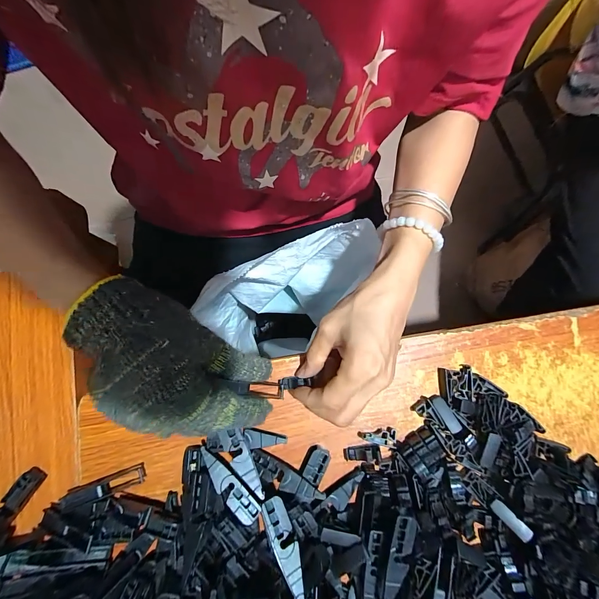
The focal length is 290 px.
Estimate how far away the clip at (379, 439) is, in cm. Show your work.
Opposite edges: (358, 436), (395, 430)
Actual span ≈ 3.3 cm
Apparent span = √((395 − 358)² + (436 − 430)²) = 37 px
Depth = focal length × actual span ÷ apparent span = 290 × 3.3 ÷ 37 = 25.9 cm
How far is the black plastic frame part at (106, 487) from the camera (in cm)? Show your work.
Opposite edges: (56, 505), (146, 471)
Actual span ≈ 8.0 cm
Apparent span = √((146 − 56)² + (505 − 471)²) = 96 px
Depth = focal length × actual span ÷ apparent span = 290 × 8.0 ÷ 96 = 24.2 cm
